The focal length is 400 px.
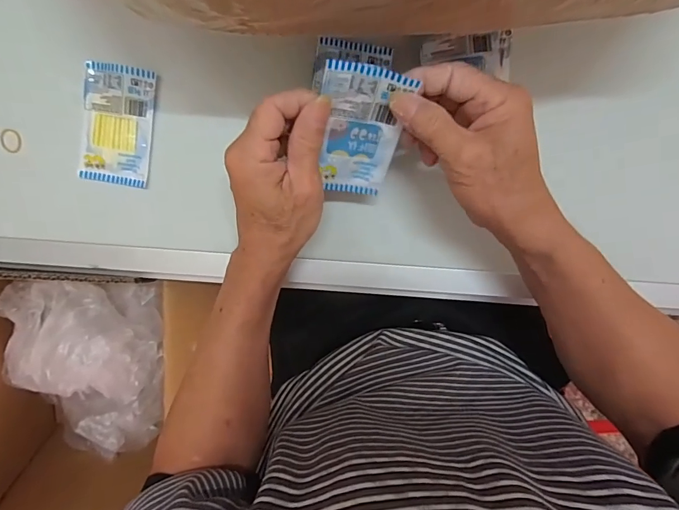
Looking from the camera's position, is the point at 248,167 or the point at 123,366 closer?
the point at 248,167

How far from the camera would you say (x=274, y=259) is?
0.299m

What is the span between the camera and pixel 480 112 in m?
0.263

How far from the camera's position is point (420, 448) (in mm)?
278

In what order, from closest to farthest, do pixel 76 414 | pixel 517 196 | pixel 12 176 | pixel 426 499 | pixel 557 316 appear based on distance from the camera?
pixel 426 499 < pixel 517 196 < pixel 557 316 < pixel 12 176 < pixel 76 414

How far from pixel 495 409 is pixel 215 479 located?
227 millimetres

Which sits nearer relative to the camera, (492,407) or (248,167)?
(248,167)

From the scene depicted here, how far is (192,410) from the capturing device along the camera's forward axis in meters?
0.318

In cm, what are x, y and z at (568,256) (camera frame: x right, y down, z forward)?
(15.6, 0.1, 27.3)

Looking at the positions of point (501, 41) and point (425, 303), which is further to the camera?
point (425, 303)

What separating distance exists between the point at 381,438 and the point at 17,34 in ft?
1.526

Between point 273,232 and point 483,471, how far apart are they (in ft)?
0.685

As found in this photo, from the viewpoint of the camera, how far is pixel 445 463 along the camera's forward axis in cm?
26.2

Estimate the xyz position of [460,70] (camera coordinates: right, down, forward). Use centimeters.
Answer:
(7.8, -11.9, 25.8)

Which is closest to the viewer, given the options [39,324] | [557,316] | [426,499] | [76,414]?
[426,499]

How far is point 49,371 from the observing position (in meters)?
0.537

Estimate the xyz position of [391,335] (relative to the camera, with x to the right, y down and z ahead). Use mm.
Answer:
(52, 80, 399)

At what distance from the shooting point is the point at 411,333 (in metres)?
0.402

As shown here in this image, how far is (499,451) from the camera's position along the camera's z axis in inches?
10.68

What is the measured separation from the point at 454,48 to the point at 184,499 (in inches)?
15.86

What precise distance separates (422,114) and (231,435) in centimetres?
28.5

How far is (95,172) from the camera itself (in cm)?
37.4

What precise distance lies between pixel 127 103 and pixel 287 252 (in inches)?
8.40
